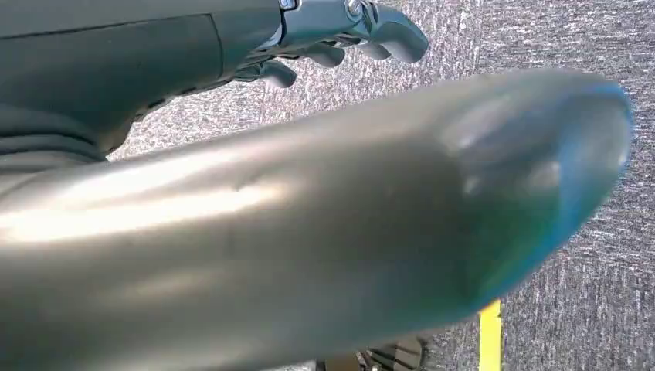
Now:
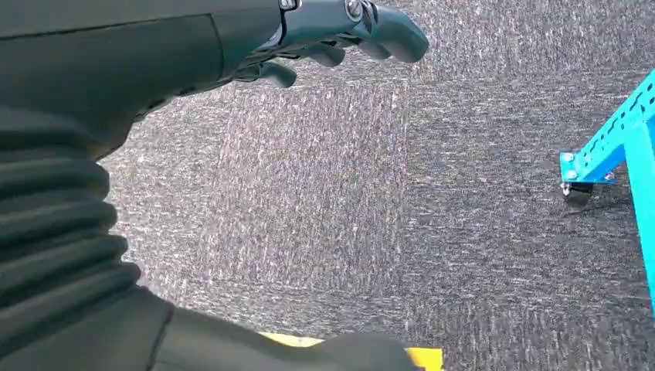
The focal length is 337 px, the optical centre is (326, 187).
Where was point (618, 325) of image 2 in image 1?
out of view
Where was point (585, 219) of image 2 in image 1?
out of view
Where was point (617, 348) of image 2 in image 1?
out of view
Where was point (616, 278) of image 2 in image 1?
out of view
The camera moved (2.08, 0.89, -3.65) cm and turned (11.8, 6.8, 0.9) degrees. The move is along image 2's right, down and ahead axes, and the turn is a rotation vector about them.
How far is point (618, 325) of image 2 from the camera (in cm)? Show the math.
Same point in image 1: out of view, so can't triangulate
Estimated depth ≈ 40.4 cm
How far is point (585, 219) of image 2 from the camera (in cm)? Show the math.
Same point in image 1: out of view, so can't triangulate
Estimated depth ≈ 46.1 cm
